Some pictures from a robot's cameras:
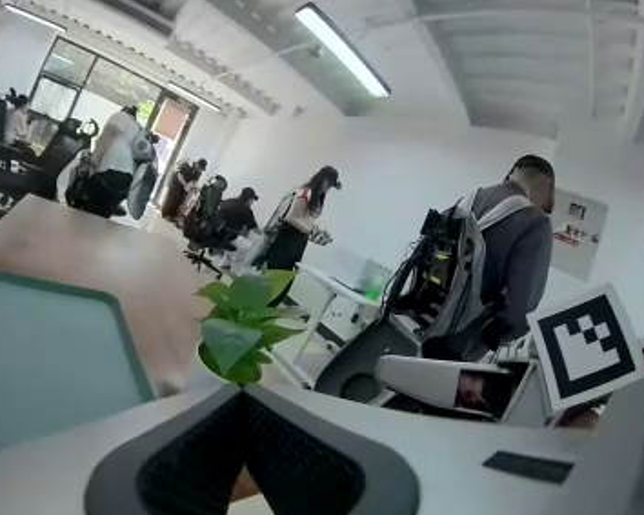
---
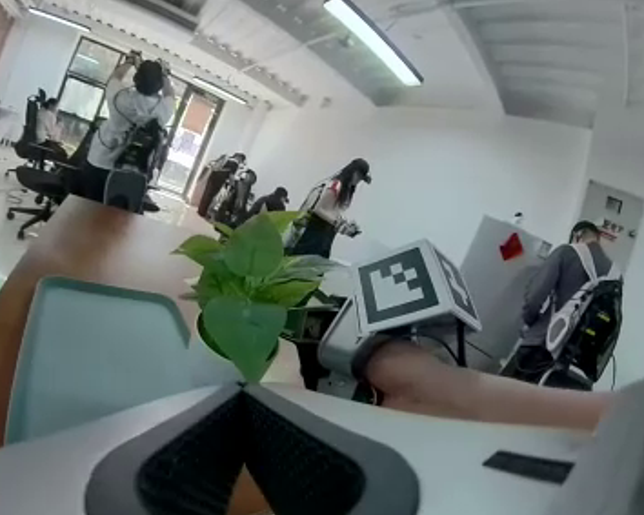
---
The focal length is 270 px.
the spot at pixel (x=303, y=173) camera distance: 4.6 metres.
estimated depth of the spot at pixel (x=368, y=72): 3.3 metres.
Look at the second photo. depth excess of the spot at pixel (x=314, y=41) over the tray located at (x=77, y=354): 2.4 metres.
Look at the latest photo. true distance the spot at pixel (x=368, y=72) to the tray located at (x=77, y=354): 4.1 metres.
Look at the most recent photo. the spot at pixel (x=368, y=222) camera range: 3.6 metres.
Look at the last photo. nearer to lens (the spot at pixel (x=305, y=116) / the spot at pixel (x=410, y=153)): The spot at pixel (x=410, y=153).
